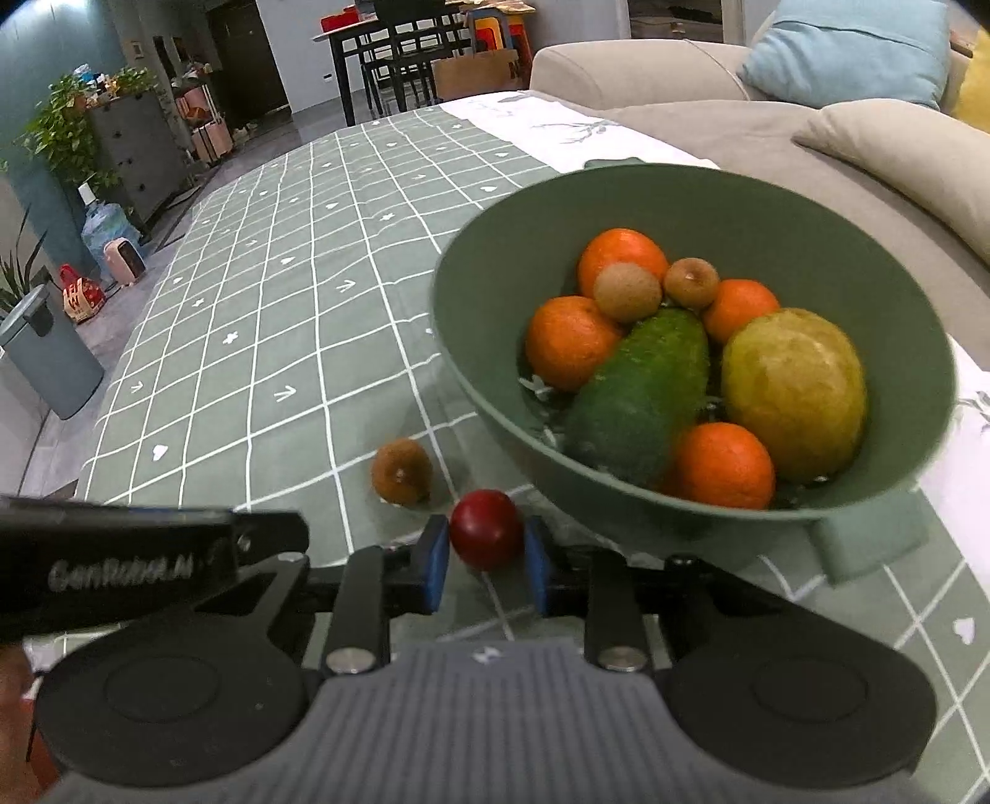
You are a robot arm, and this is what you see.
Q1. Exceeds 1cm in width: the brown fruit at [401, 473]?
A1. Yes.

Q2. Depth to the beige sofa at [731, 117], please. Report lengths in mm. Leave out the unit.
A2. 487

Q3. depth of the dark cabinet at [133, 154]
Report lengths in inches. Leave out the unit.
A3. 74.1

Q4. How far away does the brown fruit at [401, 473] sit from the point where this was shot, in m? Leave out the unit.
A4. 0.180

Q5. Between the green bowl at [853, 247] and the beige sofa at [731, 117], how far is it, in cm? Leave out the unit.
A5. 51.3

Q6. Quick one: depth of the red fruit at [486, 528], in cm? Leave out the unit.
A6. 13.5

